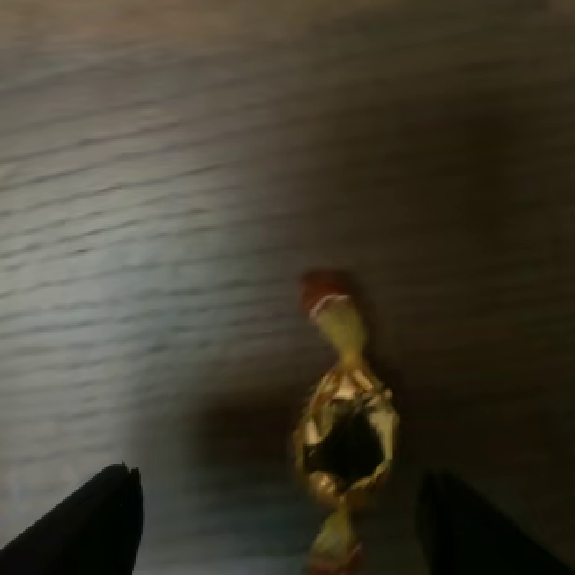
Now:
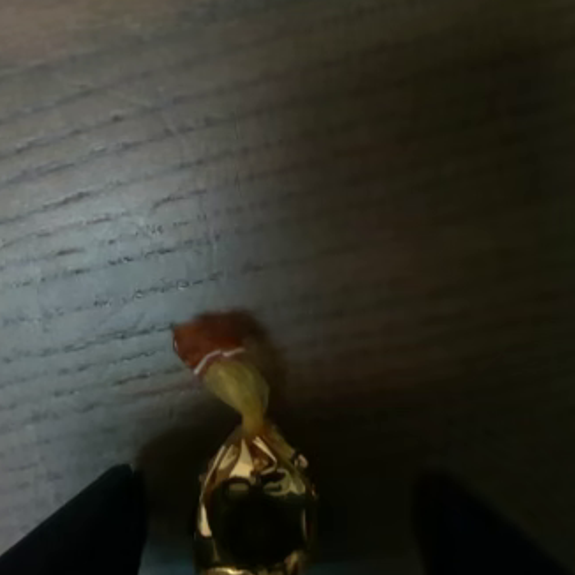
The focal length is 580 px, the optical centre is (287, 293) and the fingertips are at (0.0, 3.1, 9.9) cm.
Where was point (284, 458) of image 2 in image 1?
[377, 387]
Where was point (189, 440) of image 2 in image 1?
[282, 388]
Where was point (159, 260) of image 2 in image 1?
[276, 224]
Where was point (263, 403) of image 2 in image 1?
[361, 345]
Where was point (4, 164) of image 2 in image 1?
[154, 136]
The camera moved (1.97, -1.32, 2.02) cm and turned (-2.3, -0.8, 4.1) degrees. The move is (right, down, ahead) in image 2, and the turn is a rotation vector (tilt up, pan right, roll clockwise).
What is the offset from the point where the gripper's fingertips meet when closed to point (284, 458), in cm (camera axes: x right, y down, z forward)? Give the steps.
Same point in image 1: (377, 387)
Lens distortion: small
Without the rotation = (377, 387) rotated by (2.3, 0.8, -4.1) degrees = (390, 357)
Disparity in x = 390 - 284 = 106 px
Pixels from centre = 390 - 287 = 103 px
Depth = (focal length * move right - pixels from centre * move ahead) / disparity = (580 * 1.97 - 103 * 2.02) / 106 = (1142.6 - 208.06) / 106 = 934.54 / 106 = 8.8 cm
Right of the camera = (x - centre x) * depth / focal length = (284 - 287) * 8.8 / 580 = 0.0 cm
Down from the camera = (y - centre y) * depth / focal length = (458 - 293) * 8.8 / 580 = 2.5 cm
Offset = (right, down, depth) - fingertips = (0.0, 2.5, 8.8) - (0.0, 3.1, 9.9) = (0.0, -0.6, -1.1) cm
Is that point where the fingertips would close? maybe
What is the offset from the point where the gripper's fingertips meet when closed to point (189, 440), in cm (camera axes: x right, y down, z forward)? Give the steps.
Same point in image 1: (282, 388)
Lens distortion: small
Without the rotation = (282, 388) rotated by (2.3, 0.8, -4.1) degrees = (296, 364)
Disparity in x = 296 - 189 = 107 px
Pixels from centre = 296 - 287 = 9 px
Depth = (focal length * move right - pixels from centre * move ahead) / disparity = (580 * 1.97 - 9 * 2.02) / 107 = (1142.6 - 18.18) / 107 = 1124.42 / 107 = 10.5 cm
Right of the camera = (x - centre x) * depth / focal length = (189 - 287) * 10.5 / 580 = -1.8 cm
Down from the camera = (y - centre y) * depth / focal length = (440 - 293) * 10.5 / 580 = 2.7 cm
Offset = (right, down, depth) - fingertips = (-1.8, 2.7, 10.5) - (0.0, 3.1, 9.9) = (-1.8, -0.4, 0.6) cm
Is that point where the fingertips would close? maybe
